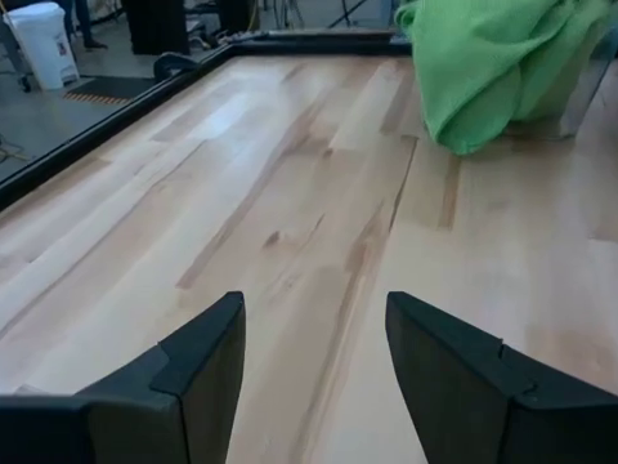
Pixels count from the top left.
The distance between the lens and the spot at pixel (394,205) is 13.7 in.
Relative to the camera, the spot at pixel (461,266) sits at a depth of 11.3 in.
From where the picture was taken, the spot at pixel (352,351) is about 9.4 in away.
The estimated depth of the spot at pixel (529,119) from the camera is 15.8 in.
Straight-line distance, the spot at pixel (529,119) to the spot at pixel (461,266): 7.9 in.
